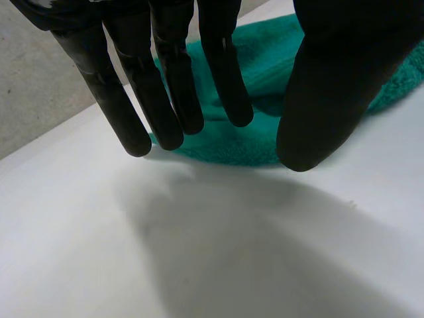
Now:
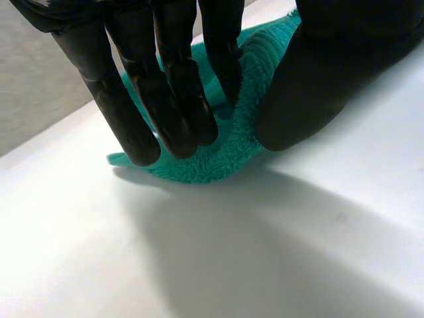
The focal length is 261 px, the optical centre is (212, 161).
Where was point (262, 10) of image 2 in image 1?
[274, 11]
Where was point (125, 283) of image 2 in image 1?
[136, 272]
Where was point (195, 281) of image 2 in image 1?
[205, 271]
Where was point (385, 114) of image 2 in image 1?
[398, 114]
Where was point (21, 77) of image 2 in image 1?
[38, 73]
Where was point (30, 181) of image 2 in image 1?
[45, 173]
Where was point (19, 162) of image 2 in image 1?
[34, 155]
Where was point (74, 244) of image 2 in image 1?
[87, 233]
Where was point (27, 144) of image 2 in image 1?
[42, 138]
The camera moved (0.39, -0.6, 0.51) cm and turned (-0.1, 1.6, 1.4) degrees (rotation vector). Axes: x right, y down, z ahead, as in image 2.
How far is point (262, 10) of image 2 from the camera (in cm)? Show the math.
Same point in image 1: (274, 11)
Lens distortion: small
Corrected for the turn = (274, 11) rotated by (0.1, -1.6, -1.4) degrees = (263, 10)
Shift in x = 263 - 262 = 1 px, too small to triangulate
Depth ~ 68.0 cm
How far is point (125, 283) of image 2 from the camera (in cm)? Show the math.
Same point in image 1: (136, 272)
Lens distortion: small
Corrected for the turn = (136, 272) rotated by (0.1, -1.6, -1.4) degrees = (131, 274)
Shift in y = 274 - 283 = -9 px, too small to triangulate
Depth ~ 23.0 cm
